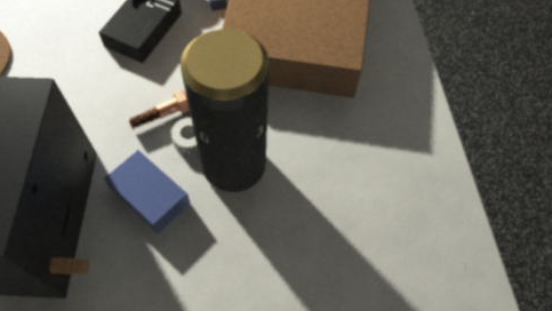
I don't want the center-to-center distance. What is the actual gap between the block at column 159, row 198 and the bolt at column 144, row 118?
26 mm
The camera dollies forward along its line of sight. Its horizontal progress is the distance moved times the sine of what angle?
29 degrees
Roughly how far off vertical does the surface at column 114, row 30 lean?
90 degrees
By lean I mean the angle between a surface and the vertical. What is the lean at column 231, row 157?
0 degrees
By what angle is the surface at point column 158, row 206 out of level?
0 degrees
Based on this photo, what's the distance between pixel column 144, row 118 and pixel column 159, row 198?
81 mm
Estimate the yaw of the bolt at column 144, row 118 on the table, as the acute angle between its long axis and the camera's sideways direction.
29 degrees
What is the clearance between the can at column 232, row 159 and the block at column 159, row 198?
22 mm
